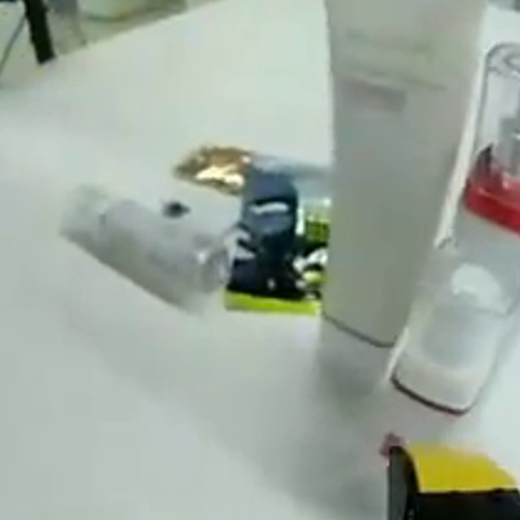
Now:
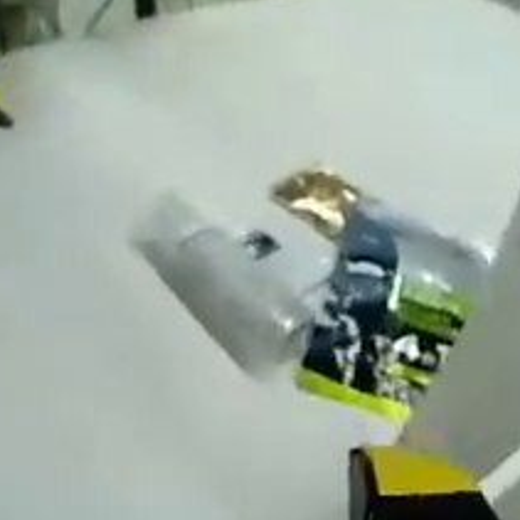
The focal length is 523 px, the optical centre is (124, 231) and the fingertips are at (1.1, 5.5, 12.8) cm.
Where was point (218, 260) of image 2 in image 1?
[134, 222]
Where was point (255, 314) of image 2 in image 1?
[174, 258]
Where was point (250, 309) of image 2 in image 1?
[170, 256]
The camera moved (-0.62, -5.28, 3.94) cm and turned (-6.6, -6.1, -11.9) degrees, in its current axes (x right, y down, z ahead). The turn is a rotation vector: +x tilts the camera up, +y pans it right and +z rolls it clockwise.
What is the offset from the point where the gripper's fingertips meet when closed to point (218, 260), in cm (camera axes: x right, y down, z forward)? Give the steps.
Match in image 1: (134, 222)
Lens distortion: small
Without the rotation = (134, 222) rotated by (6.6, 6.1, 11.9) degrees = (198, 170)
Shift in y = 170 - 260 = -90 px
Pixels from centre = 170 - 231 = -61 px
Depth = (focal length * move down - pixels from centre * move ahead) / shift = (523 * (-5.28) - (-61) * 3.94) / (-90) = (-2761.44 - (-240.34)) / (-90) = -2521.1 / (-90) = 28.0 cm
Right of the camera = (x - centre x) * depth / focal length = (218 - 124) * 28.0 / 523 = 5.0 cm
Down from the camera = (y - centre y) * depth / focal length = (260 - 231) * 28.0 / 523 = 1.6 cm
From the fingertips = (right, down, depth) - fingertips = (5.0, 1.6, 28.0) - (1.1, 5.5, 12.8) = (3.9, -3.9, 15.2) cm
Is that point where the fingertips would close? no
